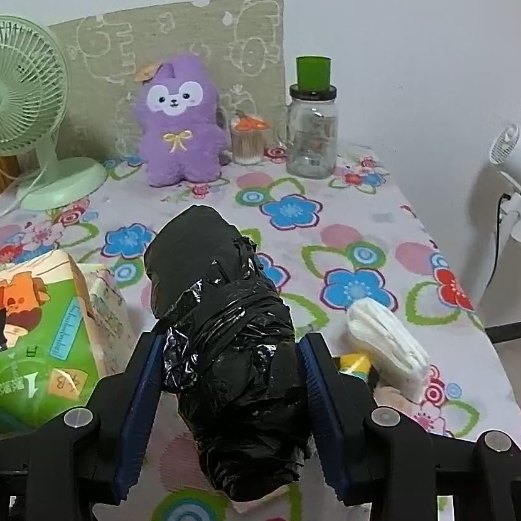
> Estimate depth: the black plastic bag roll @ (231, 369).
Depth: 105 mm.
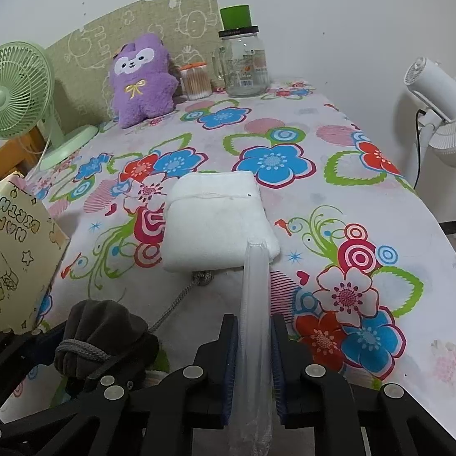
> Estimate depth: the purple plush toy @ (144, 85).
Depth: 375 mm.
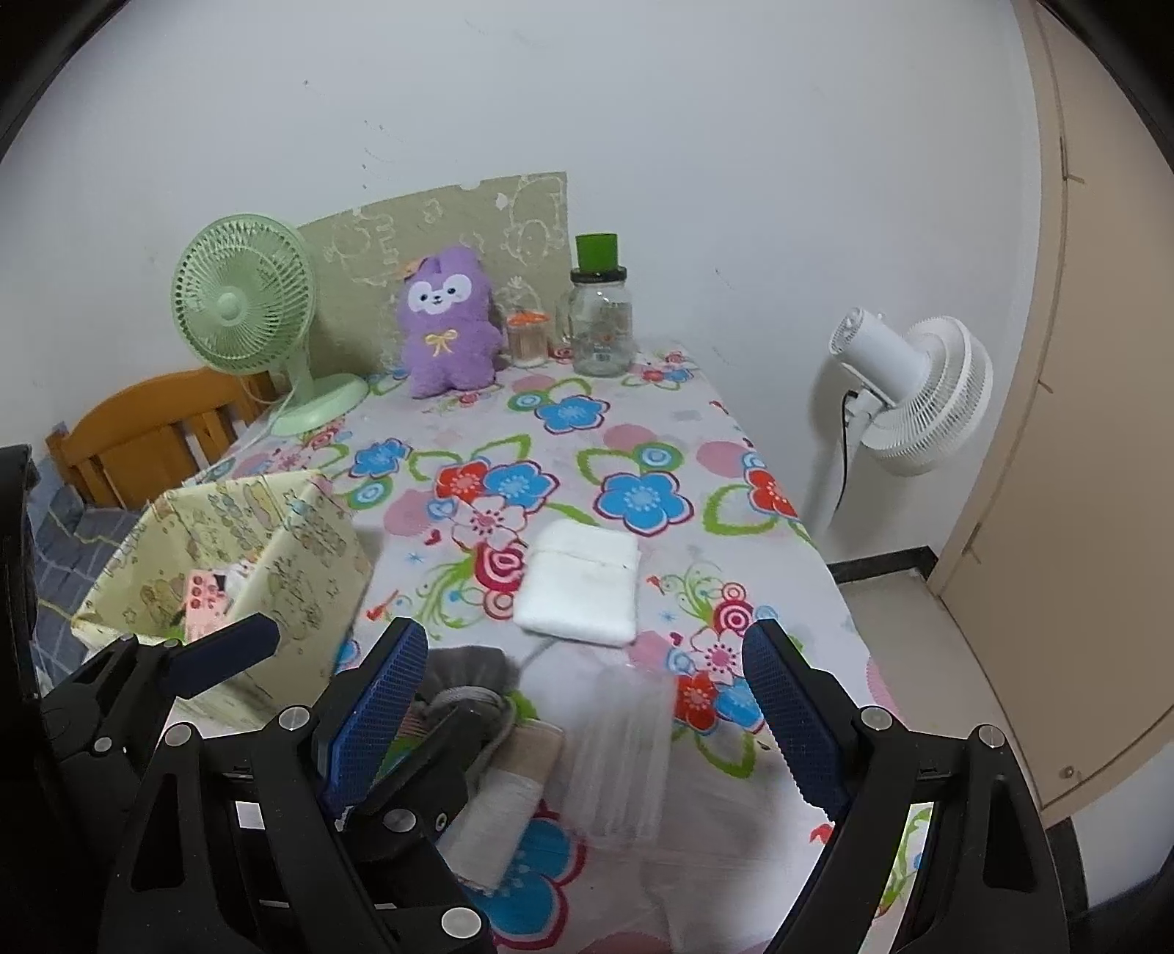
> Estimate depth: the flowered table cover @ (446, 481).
Depth: 418 mm.
